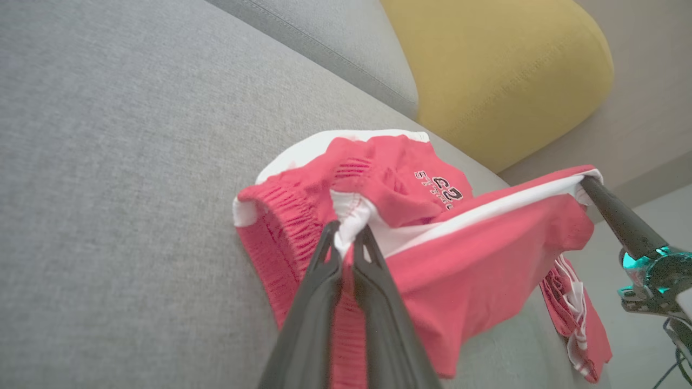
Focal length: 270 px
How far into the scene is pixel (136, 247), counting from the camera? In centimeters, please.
about 11.5 centimeters
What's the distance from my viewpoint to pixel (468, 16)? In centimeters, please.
about 63.0 centimeters
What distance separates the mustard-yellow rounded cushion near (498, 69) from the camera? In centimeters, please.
about 54.5 centimeters
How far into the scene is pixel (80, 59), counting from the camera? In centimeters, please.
about 14.0 centimeters
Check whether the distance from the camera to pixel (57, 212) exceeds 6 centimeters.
yes
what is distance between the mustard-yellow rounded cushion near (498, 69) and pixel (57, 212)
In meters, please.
about 0.687 meters
